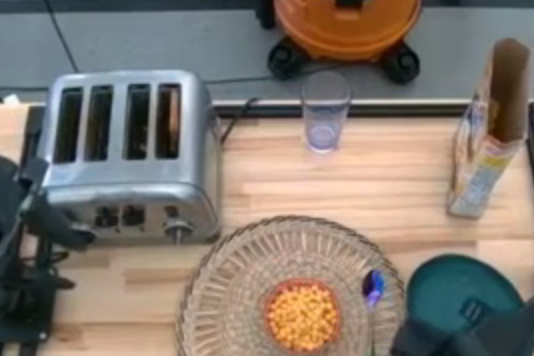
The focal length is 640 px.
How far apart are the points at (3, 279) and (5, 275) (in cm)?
0.4
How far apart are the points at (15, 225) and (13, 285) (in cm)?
6.2
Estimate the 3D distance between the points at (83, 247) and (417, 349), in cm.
41.4
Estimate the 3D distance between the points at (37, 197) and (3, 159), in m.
0.072
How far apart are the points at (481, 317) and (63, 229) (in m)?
0.517
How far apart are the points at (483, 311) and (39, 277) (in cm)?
53.2
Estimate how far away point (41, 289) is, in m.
0.652
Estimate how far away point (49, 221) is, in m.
0.665
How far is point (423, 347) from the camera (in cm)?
78.6
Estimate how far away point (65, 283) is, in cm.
65.0
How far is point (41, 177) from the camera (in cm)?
66.8
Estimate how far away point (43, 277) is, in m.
0.639
